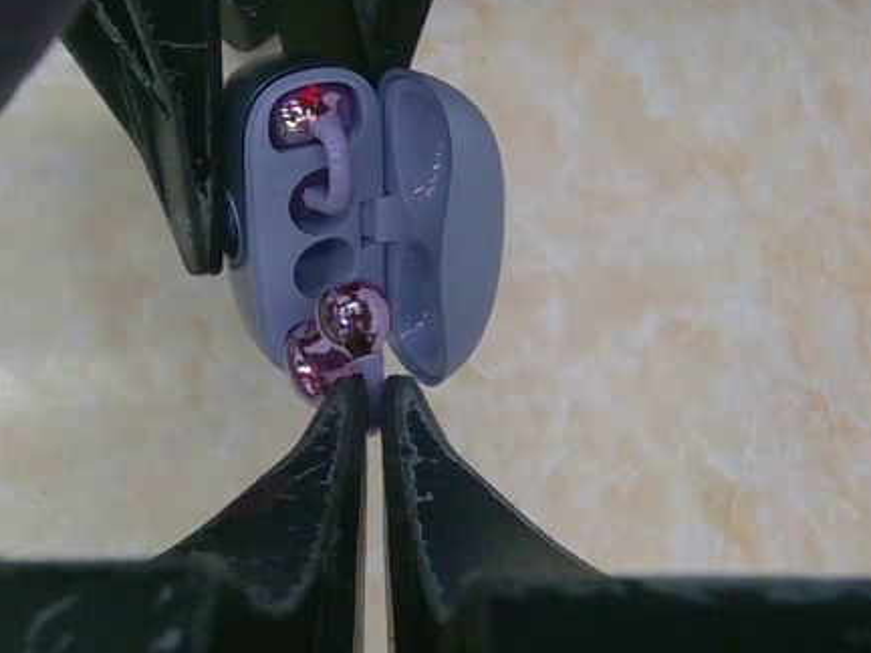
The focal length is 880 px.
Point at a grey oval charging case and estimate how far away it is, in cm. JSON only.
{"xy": [410, 240], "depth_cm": 16.2}
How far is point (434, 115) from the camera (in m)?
0.153
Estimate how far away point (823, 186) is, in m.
0.536
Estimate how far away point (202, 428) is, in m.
0.381
